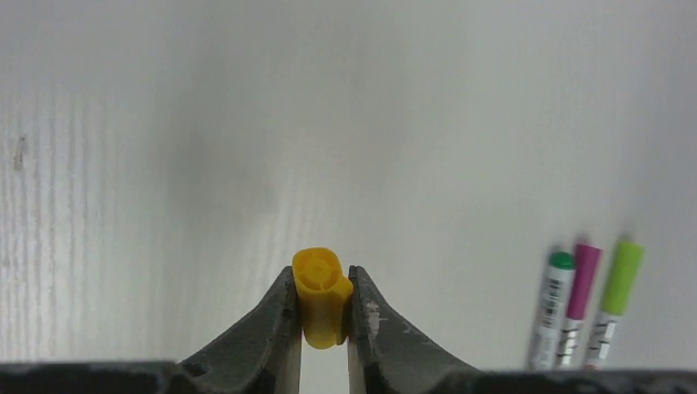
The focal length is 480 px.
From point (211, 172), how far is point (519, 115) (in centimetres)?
14.2

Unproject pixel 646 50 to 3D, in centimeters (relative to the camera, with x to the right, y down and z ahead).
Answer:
(14.9, -7.4, 24.6)

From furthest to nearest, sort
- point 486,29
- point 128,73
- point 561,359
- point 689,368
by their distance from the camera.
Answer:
point 689,368
point 561,359
point 486,29
point 128,73

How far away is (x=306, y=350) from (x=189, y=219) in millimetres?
80

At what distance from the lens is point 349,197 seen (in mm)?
202

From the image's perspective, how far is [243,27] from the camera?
172 mm

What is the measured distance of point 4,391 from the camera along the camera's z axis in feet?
0.10

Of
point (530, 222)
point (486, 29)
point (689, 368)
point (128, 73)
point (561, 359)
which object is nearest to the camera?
point (128, 73)

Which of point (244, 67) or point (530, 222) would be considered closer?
point (244, 67)

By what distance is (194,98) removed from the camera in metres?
0.17

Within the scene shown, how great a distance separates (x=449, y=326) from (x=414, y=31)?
0.14m

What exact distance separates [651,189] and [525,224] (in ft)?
0.28

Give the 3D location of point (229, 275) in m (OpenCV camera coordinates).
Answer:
(-0.048, 0.032, 0.189)

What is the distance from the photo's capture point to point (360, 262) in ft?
0.69

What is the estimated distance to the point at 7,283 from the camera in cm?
16.0

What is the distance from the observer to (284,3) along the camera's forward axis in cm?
17.6

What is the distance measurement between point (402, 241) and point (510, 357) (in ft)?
0.33

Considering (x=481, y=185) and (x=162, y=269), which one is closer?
(x=162, y=269)

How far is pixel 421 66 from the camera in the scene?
20.1cm

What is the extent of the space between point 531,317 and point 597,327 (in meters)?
0.05

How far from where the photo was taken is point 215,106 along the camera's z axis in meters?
0.17

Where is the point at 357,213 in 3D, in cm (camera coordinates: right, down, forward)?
(0.4, 0.7, 20.5)

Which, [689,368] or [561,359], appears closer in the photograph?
[561,359]
